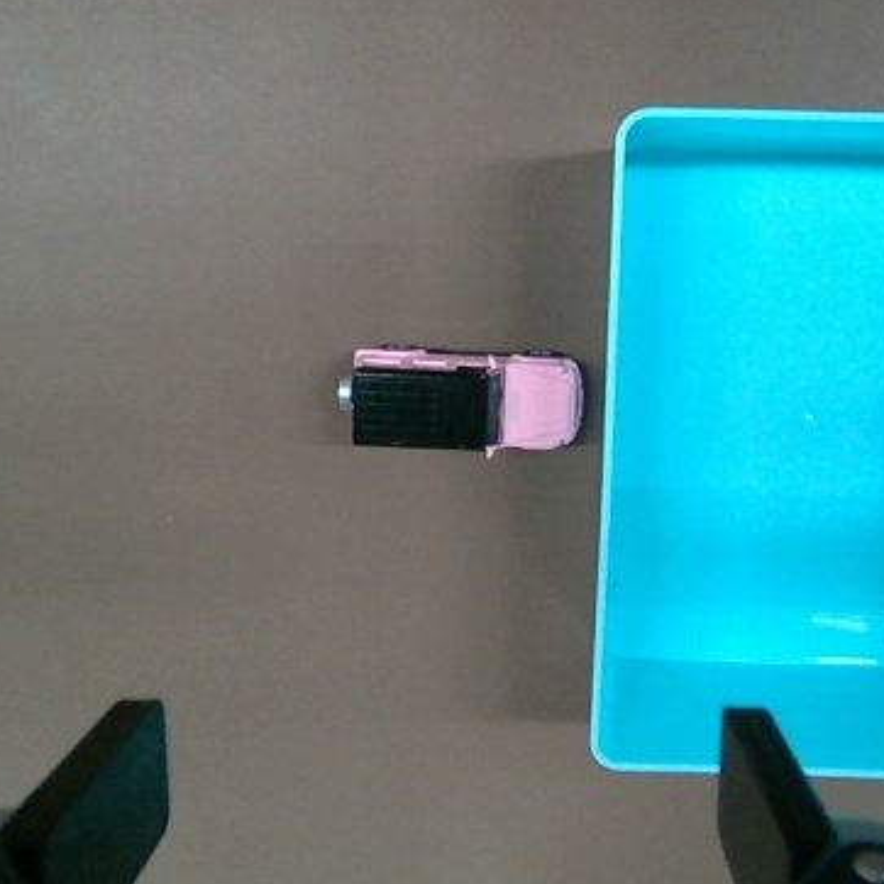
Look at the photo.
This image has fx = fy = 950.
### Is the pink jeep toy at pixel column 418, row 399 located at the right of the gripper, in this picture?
No

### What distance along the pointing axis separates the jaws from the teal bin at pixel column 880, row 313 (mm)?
326 millimeters

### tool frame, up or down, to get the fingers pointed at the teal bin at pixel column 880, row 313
Up

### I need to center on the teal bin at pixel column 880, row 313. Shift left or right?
Right

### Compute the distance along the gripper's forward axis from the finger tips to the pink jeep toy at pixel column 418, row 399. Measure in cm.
31.4 centimeters

